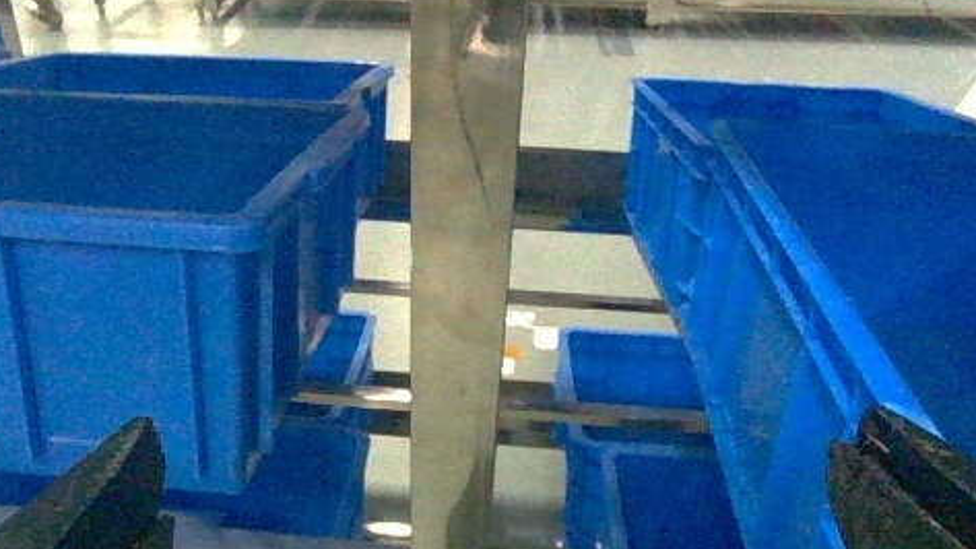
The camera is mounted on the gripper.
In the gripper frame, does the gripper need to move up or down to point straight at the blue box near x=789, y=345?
down
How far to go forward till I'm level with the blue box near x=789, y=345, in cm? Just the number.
25.9
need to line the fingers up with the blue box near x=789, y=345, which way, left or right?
right
